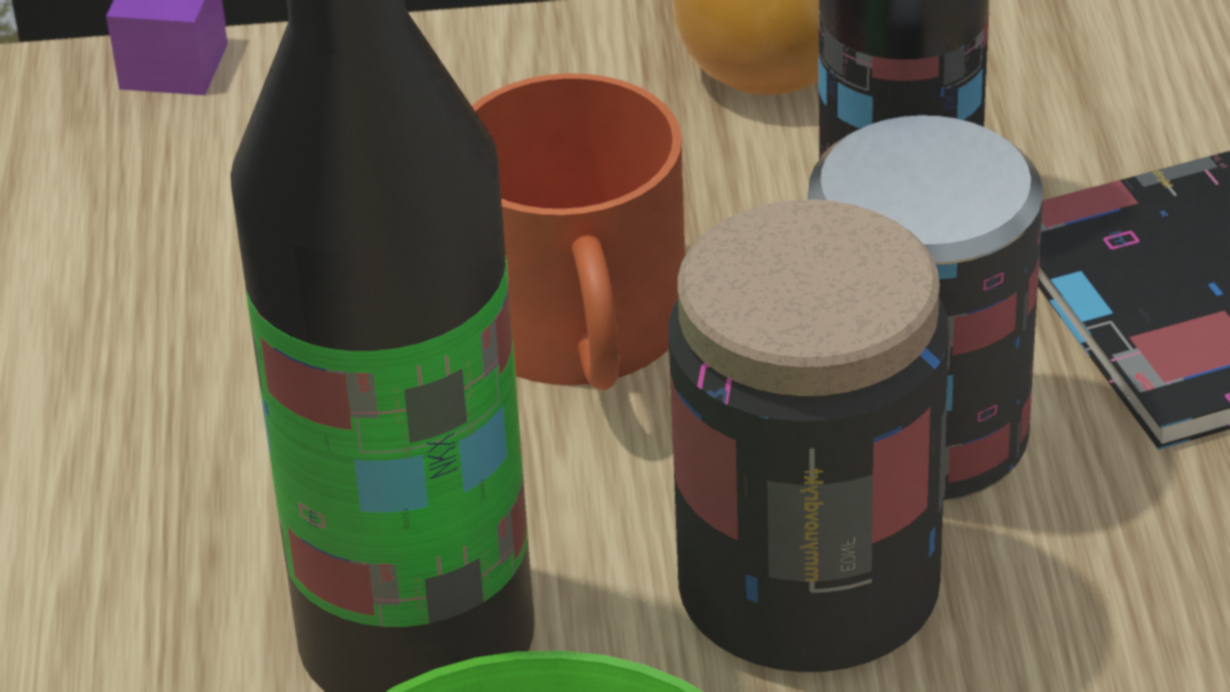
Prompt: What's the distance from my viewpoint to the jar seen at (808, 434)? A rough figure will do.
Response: Roughly 967 mm.

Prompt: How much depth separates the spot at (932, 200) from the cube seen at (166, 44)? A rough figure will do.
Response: 231 mm.

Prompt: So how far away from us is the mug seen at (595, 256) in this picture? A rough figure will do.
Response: The mug seen at (595, 256) sits about 1095 mm away.

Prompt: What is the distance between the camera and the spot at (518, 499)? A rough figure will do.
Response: Roughly 1011 mm from the viewpoint.

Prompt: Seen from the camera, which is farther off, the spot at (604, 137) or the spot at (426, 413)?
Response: The spot at (604, 137) is the more distant one.

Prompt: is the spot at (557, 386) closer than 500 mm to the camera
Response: no

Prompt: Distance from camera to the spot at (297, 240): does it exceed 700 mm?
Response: yes

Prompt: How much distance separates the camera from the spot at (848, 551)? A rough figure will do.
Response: 1000 mm, roughly.

